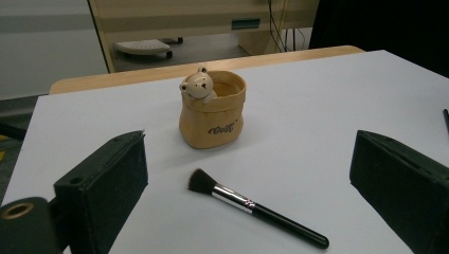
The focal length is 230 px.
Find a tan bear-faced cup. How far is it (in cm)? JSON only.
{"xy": [204, 108], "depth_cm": 25.5}
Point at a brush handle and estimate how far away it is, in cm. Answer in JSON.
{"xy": [263, 213], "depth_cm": 22.2}
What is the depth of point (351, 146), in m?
0.317
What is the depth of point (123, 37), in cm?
131.4
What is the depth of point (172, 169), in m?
0.267
